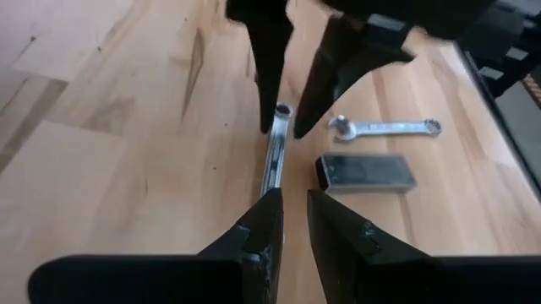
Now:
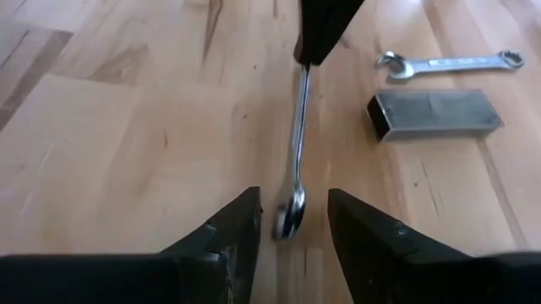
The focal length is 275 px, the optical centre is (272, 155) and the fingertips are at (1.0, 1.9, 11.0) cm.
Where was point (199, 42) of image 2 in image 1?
[180, 98]
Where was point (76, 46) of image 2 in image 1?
[71, 95]
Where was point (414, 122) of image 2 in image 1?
[349, 181]
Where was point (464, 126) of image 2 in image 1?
[388, 185]
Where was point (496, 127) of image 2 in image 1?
[412, 187]
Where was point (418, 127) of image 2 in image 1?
[352, 185]
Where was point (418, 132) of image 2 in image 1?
[351, 189]
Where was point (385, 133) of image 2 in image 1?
[326, 189]
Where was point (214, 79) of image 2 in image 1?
[190, 134]
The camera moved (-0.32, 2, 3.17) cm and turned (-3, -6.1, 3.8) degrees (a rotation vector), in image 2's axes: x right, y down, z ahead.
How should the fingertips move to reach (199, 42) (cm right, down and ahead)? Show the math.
Same point in image 1: (180, 98)
Lens distortion: small
Corrected for the turn = (180, 98) rotated by (3, 6.1, -3.8) degrees = (207, 90)
Disparity in y = 90 − 42 = 48 px
Pixels from centre = 90 − 155 = -65 px
Depth = (focal length × move down − pixels from centre × move ahead) / disparity = (275 × 2 − (-65) × 3.17) / 48 = (550 − (-206.05)) / 48 = 756.05 / 48 = 15.8 cm
Right of the camera = (x − centre x) × depth / focal length = (199 − 272) × 15.8 / 275 = -4.2 cm
Down from the camera = (y − centre y) × depth / focal length = (42 − 155) × 15.8 / 275 = -6.5 cm
From the fingertips = (right, down, depth) − fingertips = (-4.2, -6.5, 15.8) − (1.0, 1.9, 11.0) = (-5.2, -8.4, 4.8) cm
Would the fingertips close on that exact spot? no
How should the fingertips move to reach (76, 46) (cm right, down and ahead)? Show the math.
Same point in image 1: (71, 95)
Lens distortion: small
Corrected for the turn = (71, 95) rotated by (3, 6.1, -3.8) degrees = (107, 96)
Disparity in y = 96 − 46 = 50 px
Pixels from centre = 96 − 155 = -59 px
Depth = (focal length × move down − pixels from centre × move ahead) / disparity = (275 × 2 − (-59) × 3.17) / 50 = (550 − (-187.03)) / 50 = 737.03 / 50 = 14.7 cm
Right of the camera = (x − centre x) × depth / focal length = (76 − 272) × 14.7 / 275 = -10.5 cm
Down from the camera = (y − centre y) × depth / focal length = (46 − 155) × 14.7 / 275 = -5.8 cm
From the fingertips = (right, down, depth) − fingertips = (-10.5, -5.8, 14.7) − (1.0, 1.9, 11.0) = (-11.5, -7.7, 3.7) cm
Would the fingertips close on that exact spot? no
